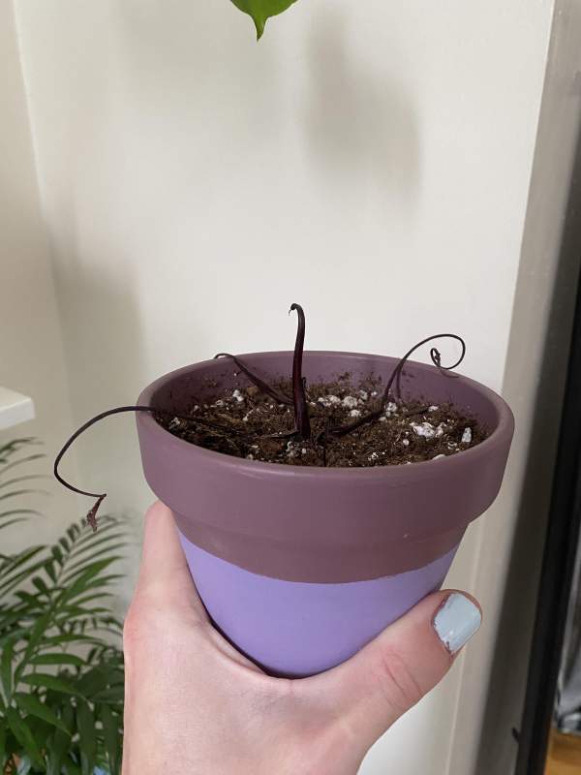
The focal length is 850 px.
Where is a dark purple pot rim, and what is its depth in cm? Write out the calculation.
Position in the image: (325, 472)
Opposite edges: (137, 419), (511, 434)
Size in the image = sqrt((511 - 137)^2 + (434 - 419)^2) = 374 px
Physical size ≈ 10.6 cm
Depth = focal length * physical size / size in the image = 850 * 10.6 / 374 = 24.1 cm
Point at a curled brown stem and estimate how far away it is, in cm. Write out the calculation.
Position in the image: (102, 417)
Opposite edges: (61, 482), (189, 415)
Size in the image = sqrt((189 - 61)^2 + (482 - 415)^2) = 144 px
Physical size ≈ 4.6 cm
Depth = focal length * physical size / size in the image = 850 * 4.6 / 144 = 27.2 cm
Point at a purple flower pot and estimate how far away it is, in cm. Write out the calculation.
Position in the image: (317, 520)
Opposite edges: (180, 535), (497, 491)
Size in the image = sqrt((497 - 180)^2 + (535 - 491)^2) = 320 px
Physical size ≈ 9.4 cm
Depth = focal length * physical size / size in the image = 850 * 9.4 / 320 = 25.0 cm
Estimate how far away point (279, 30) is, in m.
0.36
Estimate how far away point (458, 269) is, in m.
0.34
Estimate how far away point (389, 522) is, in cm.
23.5
